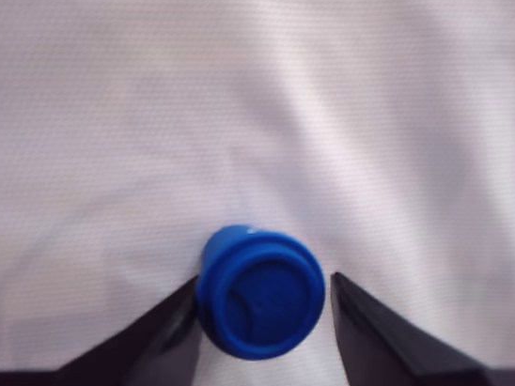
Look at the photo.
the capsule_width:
3.5 cm
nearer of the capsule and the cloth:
The capsule
